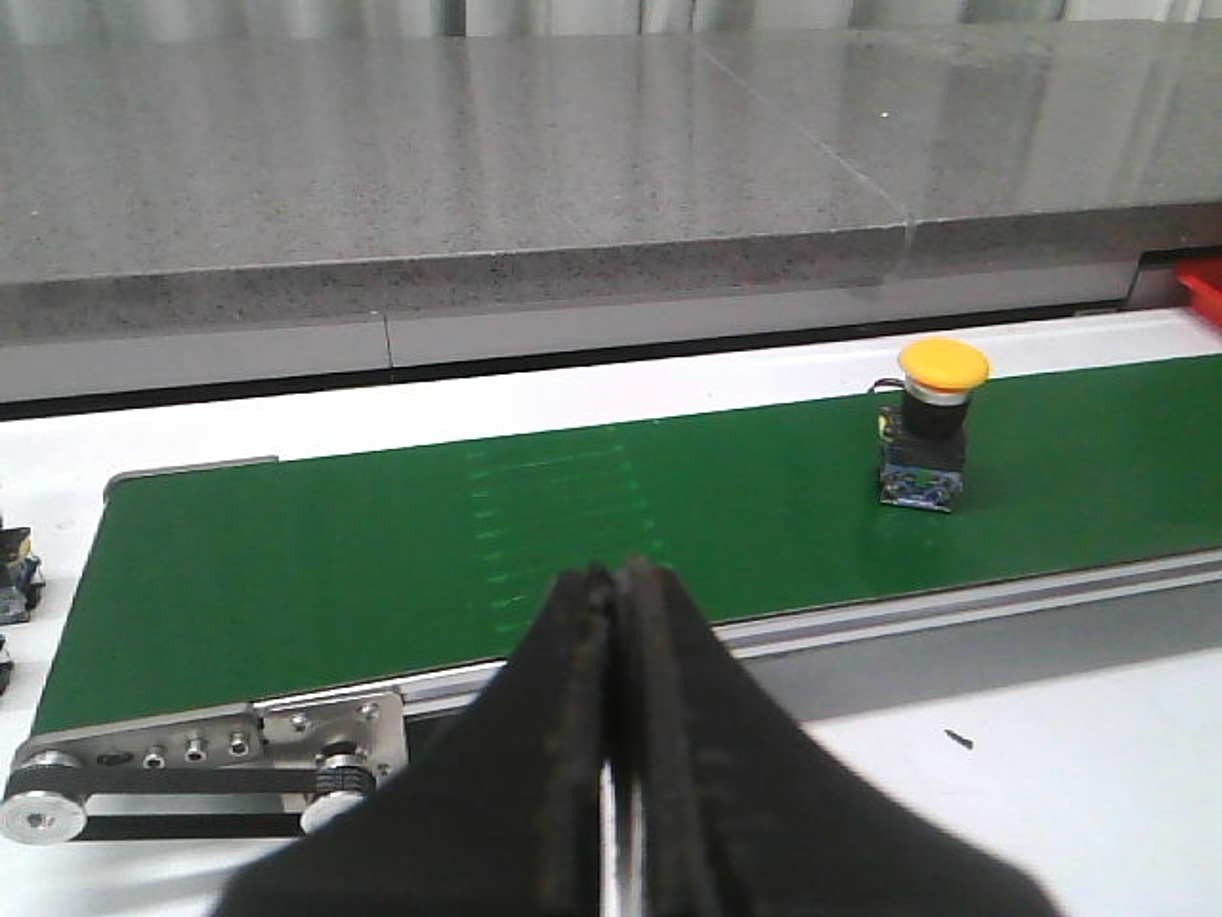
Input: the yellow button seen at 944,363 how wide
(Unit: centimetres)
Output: 3.8 centimetres.
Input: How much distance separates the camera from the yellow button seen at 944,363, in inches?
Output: 16.9 inches.
